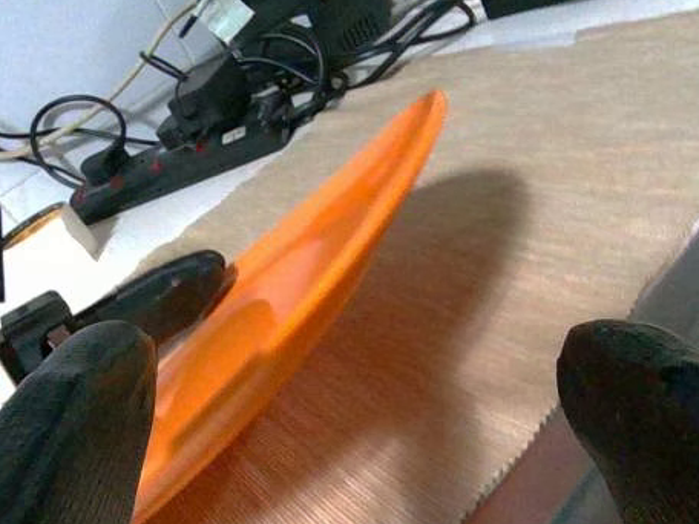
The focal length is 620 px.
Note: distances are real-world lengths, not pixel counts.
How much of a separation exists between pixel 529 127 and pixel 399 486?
22.1cm

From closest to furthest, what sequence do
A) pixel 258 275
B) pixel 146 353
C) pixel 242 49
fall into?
1. pixel 146 353
2. pixel 258 275
3. pixel 242 49

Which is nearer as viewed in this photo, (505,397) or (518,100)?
(505,397)

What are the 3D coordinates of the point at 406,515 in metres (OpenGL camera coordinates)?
(0.016, -0.072, -0.171)

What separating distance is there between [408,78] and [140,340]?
1.463ft

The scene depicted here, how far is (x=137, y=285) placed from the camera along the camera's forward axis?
0.296m

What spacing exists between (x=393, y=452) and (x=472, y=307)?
67mm

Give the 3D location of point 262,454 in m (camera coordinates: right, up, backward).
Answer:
(-0.032, -0.070, -0.218)

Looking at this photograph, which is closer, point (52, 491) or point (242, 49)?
point (52, 491)

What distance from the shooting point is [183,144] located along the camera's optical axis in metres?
0.561

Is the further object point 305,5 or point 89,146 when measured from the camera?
point 89,146

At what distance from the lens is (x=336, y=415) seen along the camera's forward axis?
0.217 meters

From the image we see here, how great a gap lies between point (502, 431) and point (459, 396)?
0.072 feet

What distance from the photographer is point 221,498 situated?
210 millimetres

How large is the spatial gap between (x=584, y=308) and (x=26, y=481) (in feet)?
0.604

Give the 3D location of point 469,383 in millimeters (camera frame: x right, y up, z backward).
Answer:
(39, -40, -199)

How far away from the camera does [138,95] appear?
2.398 ft

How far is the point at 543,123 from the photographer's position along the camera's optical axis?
329 millimetres

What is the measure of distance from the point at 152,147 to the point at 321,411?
456 mm

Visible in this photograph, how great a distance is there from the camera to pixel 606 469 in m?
0.090

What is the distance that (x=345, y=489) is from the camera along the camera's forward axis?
189mm

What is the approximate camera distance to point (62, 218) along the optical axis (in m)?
0.516

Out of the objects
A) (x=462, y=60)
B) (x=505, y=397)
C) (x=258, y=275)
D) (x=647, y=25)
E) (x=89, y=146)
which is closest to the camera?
(x=505, y=397)
